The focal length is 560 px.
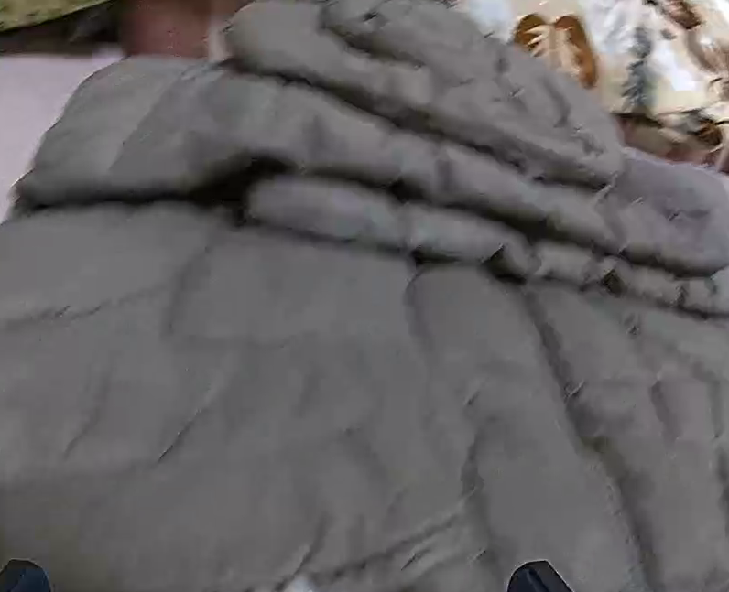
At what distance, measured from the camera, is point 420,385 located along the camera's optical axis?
0.196 m

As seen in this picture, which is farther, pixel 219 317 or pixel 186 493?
pixel 219 317

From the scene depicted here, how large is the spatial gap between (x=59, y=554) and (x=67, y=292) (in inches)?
4.17

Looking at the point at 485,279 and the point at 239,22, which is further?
the point at 239,22

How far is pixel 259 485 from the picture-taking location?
15.0cm

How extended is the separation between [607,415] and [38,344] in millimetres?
215

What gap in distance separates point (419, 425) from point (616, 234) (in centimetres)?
17.9

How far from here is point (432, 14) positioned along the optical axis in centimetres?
37.3

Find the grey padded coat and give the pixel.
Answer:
(285,361)

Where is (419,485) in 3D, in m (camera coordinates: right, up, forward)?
(0.017, -0.055, 0.161)

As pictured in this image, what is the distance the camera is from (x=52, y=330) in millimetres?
175

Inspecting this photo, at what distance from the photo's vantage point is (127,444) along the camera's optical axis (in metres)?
0.150

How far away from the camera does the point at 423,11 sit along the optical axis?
0.369 meters

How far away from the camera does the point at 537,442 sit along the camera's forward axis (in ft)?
0.612

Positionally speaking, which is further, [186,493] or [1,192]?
[1,192]

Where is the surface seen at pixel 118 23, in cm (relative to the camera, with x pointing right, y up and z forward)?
(-26.8, 33.4, 56.4)

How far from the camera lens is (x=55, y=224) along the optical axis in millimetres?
221

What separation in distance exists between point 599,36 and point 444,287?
52.0 centimetres
